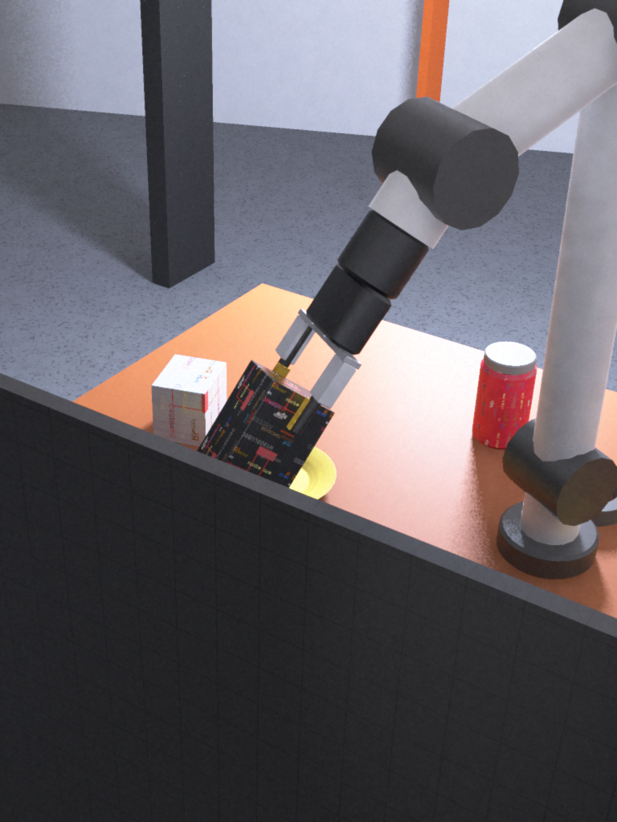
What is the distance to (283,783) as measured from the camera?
1121 millimetres

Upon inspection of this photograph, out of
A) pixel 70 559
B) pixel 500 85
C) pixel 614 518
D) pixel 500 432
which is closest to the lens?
pixel 500 85

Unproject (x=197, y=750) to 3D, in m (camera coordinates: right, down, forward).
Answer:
(-0.116, 0.356, 1.179)

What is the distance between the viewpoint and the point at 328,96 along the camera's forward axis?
15.993 ft

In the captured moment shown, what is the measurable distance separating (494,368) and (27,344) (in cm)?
201.2

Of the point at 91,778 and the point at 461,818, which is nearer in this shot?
the point at 461,818

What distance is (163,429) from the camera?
1.566 meters

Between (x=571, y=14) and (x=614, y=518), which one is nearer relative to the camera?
(x=571, y=14)

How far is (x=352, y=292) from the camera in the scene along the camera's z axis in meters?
1.021

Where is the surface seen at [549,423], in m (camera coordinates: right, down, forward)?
(0.272, 0.014, 1.270)

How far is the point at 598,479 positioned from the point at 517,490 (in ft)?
0.709

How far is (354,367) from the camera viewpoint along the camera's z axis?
1007 millimetres

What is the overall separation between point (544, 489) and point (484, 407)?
284 mm

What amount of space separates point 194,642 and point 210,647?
0.020 m

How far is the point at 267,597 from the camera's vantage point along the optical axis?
1.009 meters

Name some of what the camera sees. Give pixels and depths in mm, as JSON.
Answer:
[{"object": "jar", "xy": [504, 392], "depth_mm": 1530}]

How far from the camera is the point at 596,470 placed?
1.284 m

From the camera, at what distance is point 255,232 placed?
13.053ft
